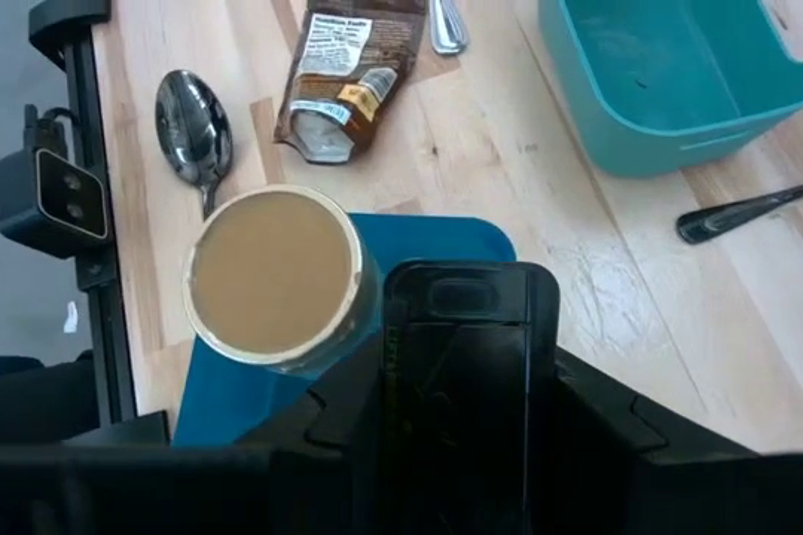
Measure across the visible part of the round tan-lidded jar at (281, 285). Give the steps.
Actual span ~ 5.6 cm
Edges: (262, 364), (305, 188)
Span in pixels = sqrt((305 - 262)**2 + (364 - 188)**2) = 181 px
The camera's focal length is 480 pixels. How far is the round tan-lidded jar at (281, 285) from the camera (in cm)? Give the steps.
Distance from the camera = focal length * actual span / span in pixels = 480 * 5.6 / 181 = 14.9 cm
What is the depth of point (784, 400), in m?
0.221
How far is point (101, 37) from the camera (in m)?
0.337
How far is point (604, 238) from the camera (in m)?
0.253
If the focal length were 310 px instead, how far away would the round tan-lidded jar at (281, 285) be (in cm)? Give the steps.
Distance from the camera = focal length * actual span / span in pixels = 310 * 5.6 / 181 = 9.6 cm
